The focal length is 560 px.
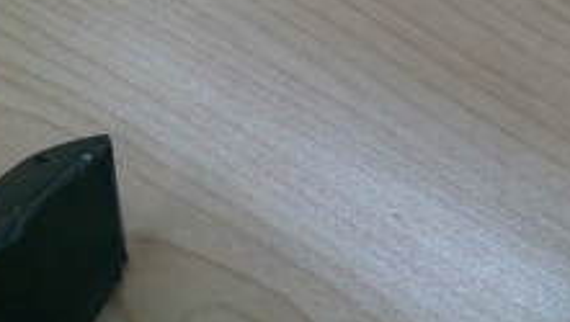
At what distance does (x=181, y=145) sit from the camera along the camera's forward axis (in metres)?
0.11

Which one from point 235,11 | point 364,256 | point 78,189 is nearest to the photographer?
point 78,189

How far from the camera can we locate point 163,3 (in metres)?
0.12

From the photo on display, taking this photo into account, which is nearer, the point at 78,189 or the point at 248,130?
the point at 78,189

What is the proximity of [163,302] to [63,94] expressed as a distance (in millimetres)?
48

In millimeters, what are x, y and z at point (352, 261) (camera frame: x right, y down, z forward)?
(12, 17, 98)

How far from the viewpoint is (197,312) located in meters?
0.10

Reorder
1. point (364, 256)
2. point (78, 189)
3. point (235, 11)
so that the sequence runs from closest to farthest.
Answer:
point (78, 189), point (364, 256), point (235, 11)

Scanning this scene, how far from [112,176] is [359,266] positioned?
0.04 meters

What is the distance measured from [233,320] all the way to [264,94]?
4.3 centimetres

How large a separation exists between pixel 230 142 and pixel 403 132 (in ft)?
0.11

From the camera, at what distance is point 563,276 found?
0.09 metres

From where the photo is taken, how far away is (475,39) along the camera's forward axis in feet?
0.37

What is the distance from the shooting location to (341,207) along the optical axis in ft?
0.33

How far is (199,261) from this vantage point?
101 millimetres

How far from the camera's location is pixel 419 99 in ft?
0.35

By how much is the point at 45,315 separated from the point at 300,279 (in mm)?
41

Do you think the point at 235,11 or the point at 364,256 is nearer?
the point at 364,256

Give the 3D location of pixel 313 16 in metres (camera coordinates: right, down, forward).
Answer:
(0.006, -0.031, 0.118)

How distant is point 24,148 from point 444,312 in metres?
0.08

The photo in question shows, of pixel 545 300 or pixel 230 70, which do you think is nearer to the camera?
pixel 545 300

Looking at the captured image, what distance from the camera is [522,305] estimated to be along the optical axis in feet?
0.30

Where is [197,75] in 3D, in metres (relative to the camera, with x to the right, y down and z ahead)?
(-0.017, -0.017, 0.115)
